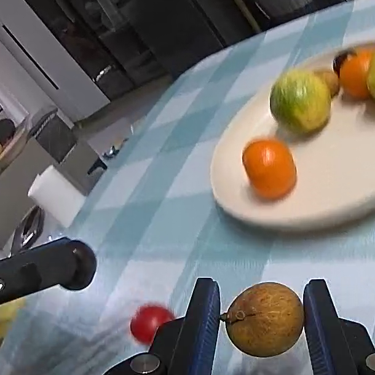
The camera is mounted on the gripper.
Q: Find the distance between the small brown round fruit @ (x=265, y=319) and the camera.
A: Around 4.9 inches.
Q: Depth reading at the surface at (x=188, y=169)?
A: 16.3 inches.
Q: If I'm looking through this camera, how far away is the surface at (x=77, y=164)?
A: The surface at (x=77, y=164) sits about 74.3 inches away.
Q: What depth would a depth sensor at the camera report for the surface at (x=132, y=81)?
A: I'd estimate 116.6 inches.
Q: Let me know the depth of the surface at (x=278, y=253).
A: 9.7 inches.
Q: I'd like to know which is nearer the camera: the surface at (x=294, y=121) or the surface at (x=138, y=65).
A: The surface at (x=294, y=121) is in front.
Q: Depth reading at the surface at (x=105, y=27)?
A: It's about 103.9 inches away.
